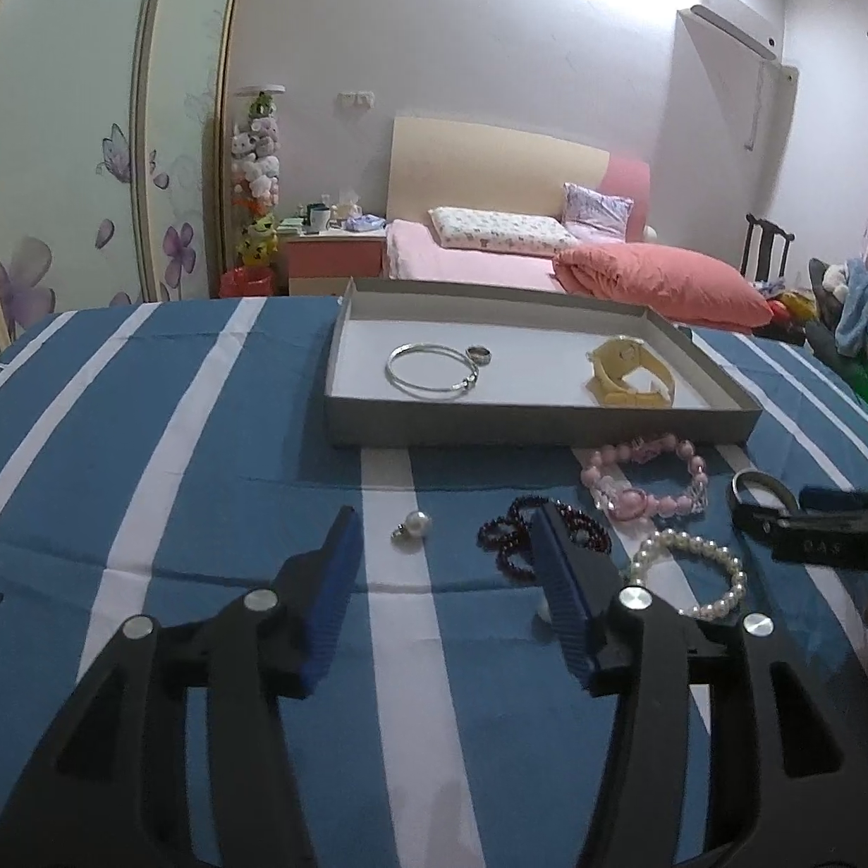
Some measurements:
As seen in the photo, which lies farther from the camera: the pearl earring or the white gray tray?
white gray tray
